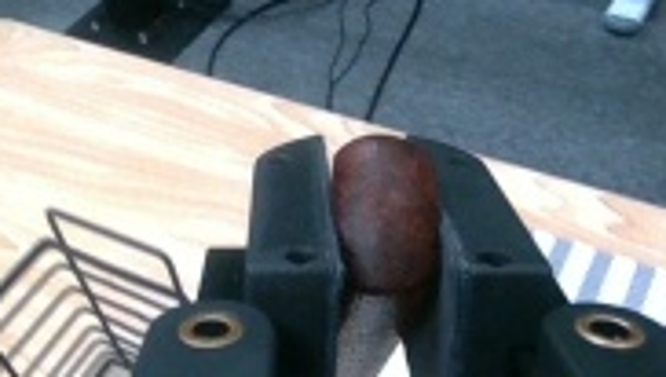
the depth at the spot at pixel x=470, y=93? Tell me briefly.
About 1.49 m.
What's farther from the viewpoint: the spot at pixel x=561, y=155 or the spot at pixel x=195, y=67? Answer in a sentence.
The spot at pixel x=195, y=67 is further.
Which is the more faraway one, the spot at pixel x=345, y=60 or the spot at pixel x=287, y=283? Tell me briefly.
Farther: the spot at pixel x=345, y=60
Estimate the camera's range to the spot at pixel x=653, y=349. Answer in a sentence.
I'd estimate 0.07 m.
